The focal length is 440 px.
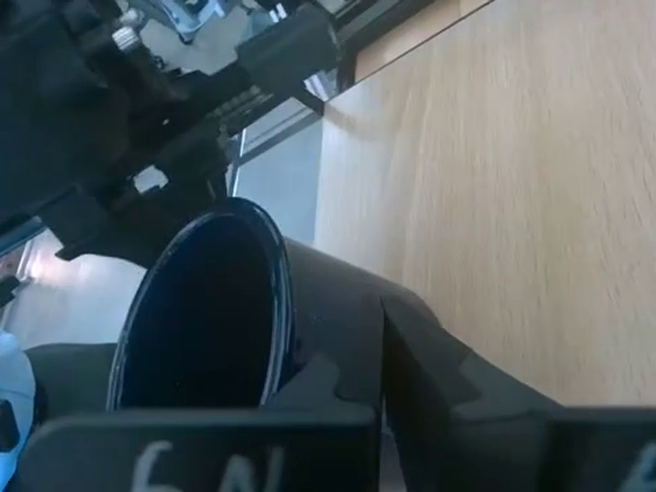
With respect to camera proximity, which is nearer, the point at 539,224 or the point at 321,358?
the point at 321,358

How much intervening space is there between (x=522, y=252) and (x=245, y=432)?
13.6cm

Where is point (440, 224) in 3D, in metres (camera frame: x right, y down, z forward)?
(0.045, -0.009, 0.178)

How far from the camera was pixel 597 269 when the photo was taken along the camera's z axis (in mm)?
130

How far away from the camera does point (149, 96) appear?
144 mm

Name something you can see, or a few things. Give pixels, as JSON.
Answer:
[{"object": "mug", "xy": [207, 328]}]

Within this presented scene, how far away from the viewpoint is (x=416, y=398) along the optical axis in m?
0.074

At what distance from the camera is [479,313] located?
0.508 ft

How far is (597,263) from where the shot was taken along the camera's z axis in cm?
13.1

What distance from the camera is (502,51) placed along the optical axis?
0.598 feet

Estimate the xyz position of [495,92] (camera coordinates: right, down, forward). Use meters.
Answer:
(0.068, -0.062, 0.178)

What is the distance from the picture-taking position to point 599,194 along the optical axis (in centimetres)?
13.6

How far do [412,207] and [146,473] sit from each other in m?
0.167

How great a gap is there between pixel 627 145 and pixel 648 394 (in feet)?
0.242

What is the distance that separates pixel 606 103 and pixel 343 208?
120 mm

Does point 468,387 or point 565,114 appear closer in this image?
point 468,387

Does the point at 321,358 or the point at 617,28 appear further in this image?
the point at 617,28

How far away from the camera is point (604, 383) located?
12.1 centimetres
